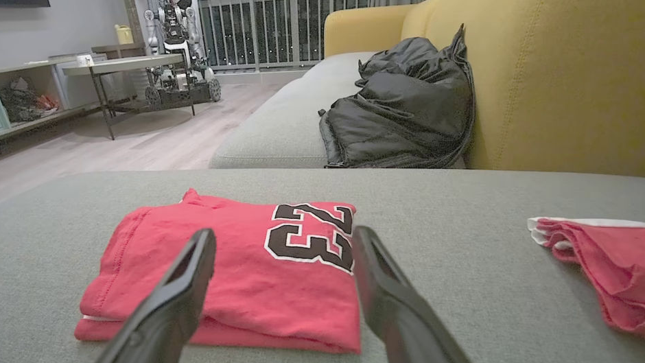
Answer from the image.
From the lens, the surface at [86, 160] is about 1.84 m away.
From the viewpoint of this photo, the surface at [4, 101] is 2.13 m away.
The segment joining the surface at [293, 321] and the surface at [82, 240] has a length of 0.28 m.
